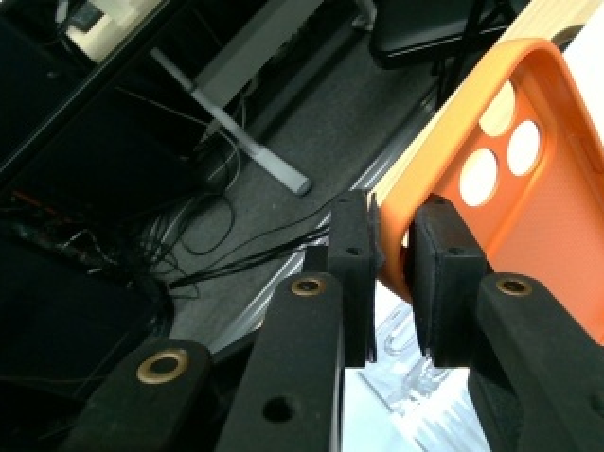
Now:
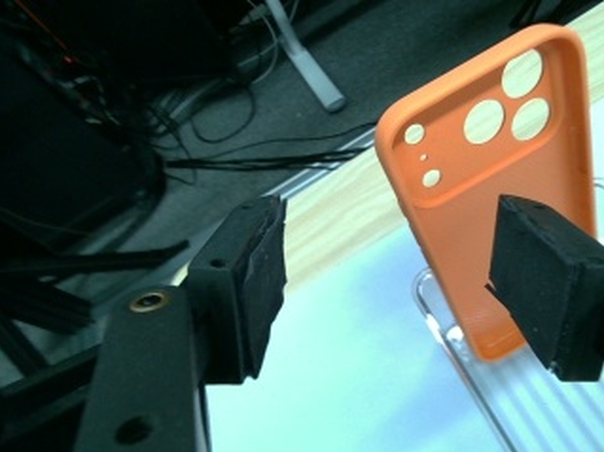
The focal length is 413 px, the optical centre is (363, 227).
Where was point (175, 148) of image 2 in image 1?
[172, 270]
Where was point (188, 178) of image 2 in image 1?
[192, 293]
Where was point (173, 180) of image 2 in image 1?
[179, 299]
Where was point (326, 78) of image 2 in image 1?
[288, 166]
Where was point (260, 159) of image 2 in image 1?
[251, 256]
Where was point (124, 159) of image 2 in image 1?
[130, 296]
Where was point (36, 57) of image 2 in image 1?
[32, 230]
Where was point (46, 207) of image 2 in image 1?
[71, 362]
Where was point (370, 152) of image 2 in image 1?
hidden
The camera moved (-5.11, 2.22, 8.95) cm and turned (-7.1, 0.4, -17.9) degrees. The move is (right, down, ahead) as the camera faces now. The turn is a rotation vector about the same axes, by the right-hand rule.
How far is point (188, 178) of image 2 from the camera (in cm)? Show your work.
In image 1: (192, 293)
Lens distortion: small
With the camera's turn undone = (192, 293) rotated by (7.1, -0.4, 17.9) degrees = (185, 186)
Disparity in y = 186 − 178 = 8 px, too small to triangulate
Depth by eye ≈ 137.5 cm
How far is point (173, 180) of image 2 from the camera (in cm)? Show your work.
In image 1: (179, 299)
Lens distortion: small
With the camera's turn undone = (179, 299) rotated by (7.1, -0.4, 17.9) degrees = (171, 188)
Disparity in y = 188 − 180 = 8 px, too small to triangulate
Depth by eye ≈ 139.4 cm
